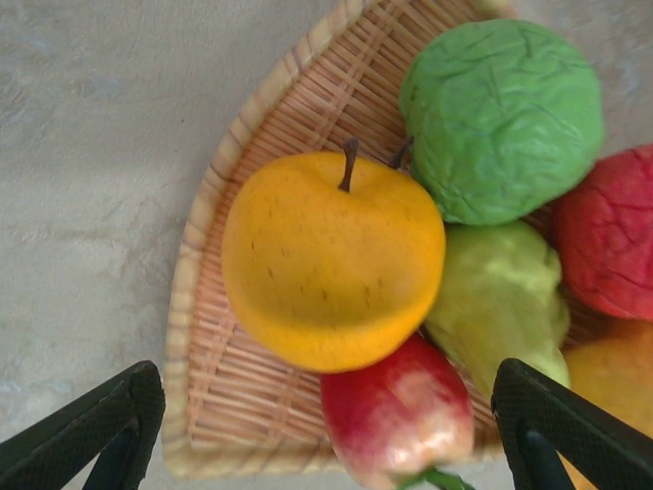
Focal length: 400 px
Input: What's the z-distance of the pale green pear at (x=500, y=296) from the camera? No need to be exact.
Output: 14 centimeters
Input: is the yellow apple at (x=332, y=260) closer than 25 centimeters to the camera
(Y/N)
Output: Y
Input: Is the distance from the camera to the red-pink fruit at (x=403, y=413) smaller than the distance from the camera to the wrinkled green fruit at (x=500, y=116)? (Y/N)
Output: N
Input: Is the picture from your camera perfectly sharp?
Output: No, the picture is a little soft and grainy.
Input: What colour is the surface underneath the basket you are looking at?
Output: The surface under the basket is grey.
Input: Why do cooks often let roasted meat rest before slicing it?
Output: Resting helps the meat keep more of its juices when it is cut.
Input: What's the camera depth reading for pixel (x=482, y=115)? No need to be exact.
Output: 12 centimeters
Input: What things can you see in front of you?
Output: Woven basket, assorted fruit-like items, gripper fingers
